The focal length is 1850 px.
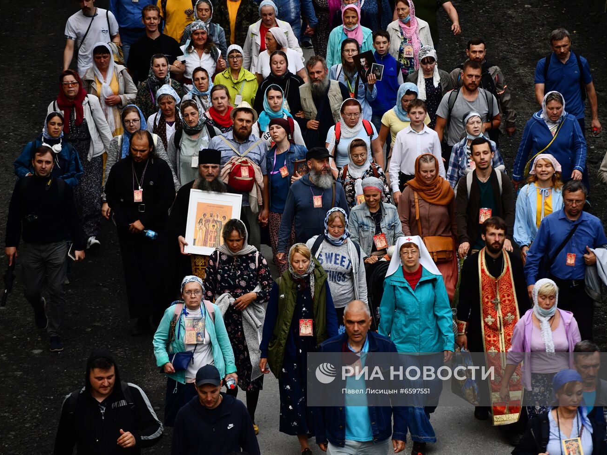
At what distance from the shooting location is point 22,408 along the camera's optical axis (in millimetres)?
17724

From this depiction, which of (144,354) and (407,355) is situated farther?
(144,354)

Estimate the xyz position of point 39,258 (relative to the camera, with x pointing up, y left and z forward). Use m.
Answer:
(-0.32, 2.71, 18.97)

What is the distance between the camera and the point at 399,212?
18623 mm

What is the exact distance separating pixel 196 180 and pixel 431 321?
421 centimetres

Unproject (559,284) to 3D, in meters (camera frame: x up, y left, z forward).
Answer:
(-0.53, -2.38, 17.15)

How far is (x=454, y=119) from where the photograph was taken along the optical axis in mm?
21700

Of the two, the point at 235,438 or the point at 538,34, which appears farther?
the point at 538,34

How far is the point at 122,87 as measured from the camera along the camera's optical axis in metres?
23.5

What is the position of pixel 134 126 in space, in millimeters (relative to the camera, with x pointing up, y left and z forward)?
(1139, 1898, 20769)

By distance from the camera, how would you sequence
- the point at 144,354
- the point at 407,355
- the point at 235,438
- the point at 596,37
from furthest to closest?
the point at 596,37
the point at 144,354
the point at 407,355
the point at 235,438

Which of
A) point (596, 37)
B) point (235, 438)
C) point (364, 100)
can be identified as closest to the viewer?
point (235, 438)

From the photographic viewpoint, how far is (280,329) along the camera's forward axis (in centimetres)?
1566

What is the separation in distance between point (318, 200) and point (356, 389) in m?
4.79

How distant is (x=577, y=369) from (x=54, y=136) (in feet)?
28.6

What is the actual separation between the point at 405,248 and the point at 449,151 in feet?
23.2

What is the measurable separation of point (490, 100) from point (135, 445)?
31.2 feet

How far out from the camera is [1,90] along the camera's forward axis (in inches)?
1199

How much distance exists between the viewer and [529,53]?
32.6m

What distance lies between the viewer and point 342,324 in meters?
17.5

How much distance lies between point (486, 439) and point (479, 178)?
314 centimetres

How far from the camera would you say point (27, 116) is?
28.9m
